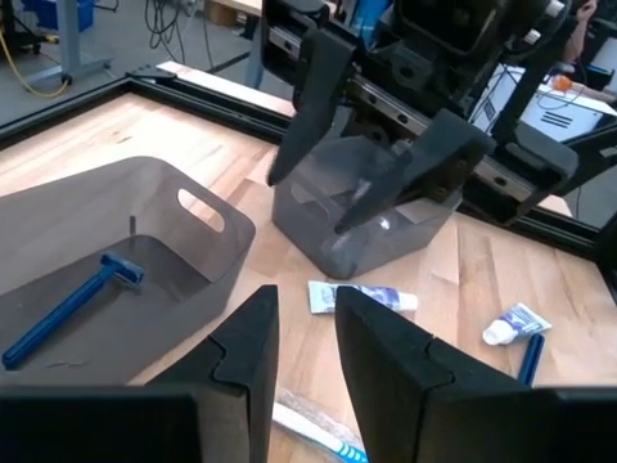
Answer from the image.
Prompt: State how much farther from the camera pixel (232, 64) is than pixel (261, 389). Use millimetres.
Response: 3133

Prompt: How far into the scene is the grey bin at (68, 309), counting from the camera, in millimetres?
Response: 288

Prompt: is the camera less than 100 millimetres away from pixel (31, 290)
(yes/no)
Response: No.

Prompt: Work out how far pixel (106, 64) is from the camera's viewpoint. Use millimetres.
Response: 2772

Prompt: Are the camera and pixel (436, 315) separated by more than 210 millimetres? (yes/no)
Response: Yes.

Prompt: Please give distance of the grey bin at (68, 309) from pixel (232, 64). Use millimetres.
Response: 3244

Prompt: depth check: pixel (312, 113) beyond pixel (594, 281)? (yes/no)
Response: No.

